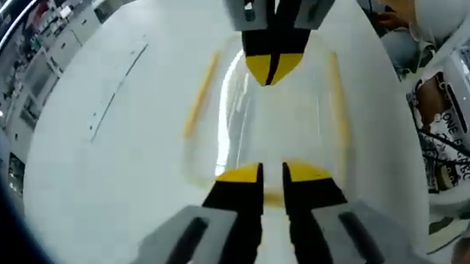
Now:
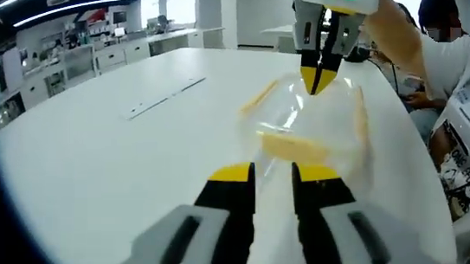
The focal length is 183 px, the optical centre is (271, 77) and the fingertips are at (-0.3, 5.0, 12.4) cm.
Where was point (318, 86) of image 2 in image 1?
[276, 75]
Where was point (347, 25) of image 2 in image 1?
out of view
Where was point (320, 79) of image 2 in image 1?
[278, 66]
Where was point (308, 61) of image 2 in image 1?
[257, 47]
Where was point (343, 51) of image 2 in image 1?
[311, 21]
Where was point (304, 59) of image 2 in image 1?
[249, 45]
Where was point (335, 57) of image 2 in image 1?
[300, 32]
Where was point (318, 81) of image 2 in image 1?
[274, 70]
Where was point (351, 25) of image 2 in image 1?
out of view
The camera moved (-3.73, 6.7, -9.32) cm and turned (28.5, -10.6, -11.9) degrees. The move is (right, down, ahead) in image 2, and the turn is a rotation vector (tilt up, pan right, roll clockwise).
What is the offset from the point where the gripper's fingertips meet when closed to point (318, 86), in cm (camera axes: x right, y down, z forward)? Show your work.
Match in image 1: (276, 75)
Lens distortion: small
With the camera's turn undone = (276, 75) rotated by (-28.5, 10.6, 11.9) degrees = (304, 180)
Shift in y = 180 - 86 = 94 px
Pixels from centre = 180 - 77 = 103 px
Depth = (focal length * move down - pixels from centre * move ahead) / shift = (183 * 6.7 - 103 * (-9.32)) / 94 = (1226.1 - (-959.96)) / 94 = 2186.06 / 94 = 23.3 cm
Right of the camera ~ 6.2 cm
Down from the camera ~ 1.2 cm
From the fingertips = (right, down, depth) - fingertips = (6.2, 1.2, 23.3) - (-0.3, 5.0, 12.4) = (6.5, -3.8, 10.9) cm
Between the fingers? no
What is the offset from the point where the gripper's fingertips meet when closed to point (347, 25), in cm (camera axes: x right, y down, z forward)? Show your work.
Match in image 1: out of view, so can't triangulate
Estimated depth ~ 18.5 cm
Right of the camera ~ 8.4 cm
Down from the camera ~ -5.8 cm
From the fingertips = (right, down, depth) - fingertips = (8.4, -5.8, 18.5) - (-0.3, 5.0, 12.4) = (8.7, -10.8, 6.1) cm
Between the fingers? no
